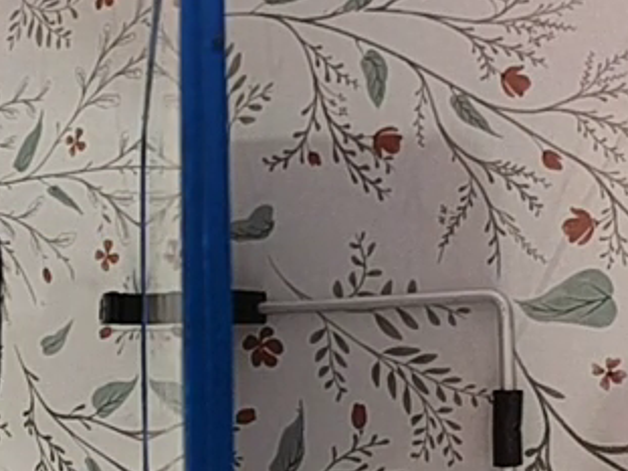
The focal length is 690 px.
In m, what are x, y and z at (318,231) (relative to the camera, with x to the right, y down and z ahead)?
(0.002, -0.002, 0.265)

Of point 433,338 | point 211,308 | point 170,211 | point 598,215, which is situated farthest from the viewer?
point 170,211

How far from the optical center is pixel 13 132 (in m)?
0.35

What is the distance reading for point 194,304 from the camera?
0.07 m

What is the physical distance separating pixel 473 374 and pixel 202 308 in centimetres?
17.8

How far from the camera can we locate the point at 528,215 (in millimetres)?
232

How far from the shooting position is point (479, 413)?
23.1 cm

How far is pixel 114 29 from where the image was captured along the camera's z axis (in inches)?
12.72

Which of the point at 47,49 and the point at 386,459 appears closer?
the point at 386,459

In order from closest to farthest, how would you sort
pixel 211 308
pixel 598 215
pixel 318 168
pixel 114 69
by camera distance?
1. pixel 211 308
2. pixel 598 215
3. pixel 318 168
4. pixel 114 69

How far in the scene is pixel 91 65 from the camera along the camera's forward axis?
1.076 feet

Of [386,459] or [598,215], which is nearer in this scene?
[598,215]

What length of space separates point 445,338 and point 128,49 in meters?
0.20

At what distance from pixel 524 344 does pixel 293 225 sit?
99 millimetres

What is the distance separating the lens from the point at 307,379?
26.1 centimetres

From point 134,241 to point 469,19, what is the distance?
0.17 metres

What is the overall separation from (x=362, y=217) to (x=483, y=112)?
60 millimetres

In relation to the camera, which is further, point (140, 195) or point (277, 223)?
point (140, 195)

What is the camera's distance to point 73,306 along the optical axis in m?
0.32

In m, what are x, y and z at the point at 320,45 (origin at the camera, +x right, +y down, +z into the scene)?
(0.004, -0.077, 0.273)

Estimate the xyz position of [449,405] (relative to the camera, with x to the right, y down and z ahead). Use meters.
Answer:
(0.049, 0.059, 0.236)

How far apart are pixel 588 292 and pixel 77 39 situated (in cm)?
27.0

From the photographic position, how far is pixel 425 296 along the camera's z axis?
0.799ft
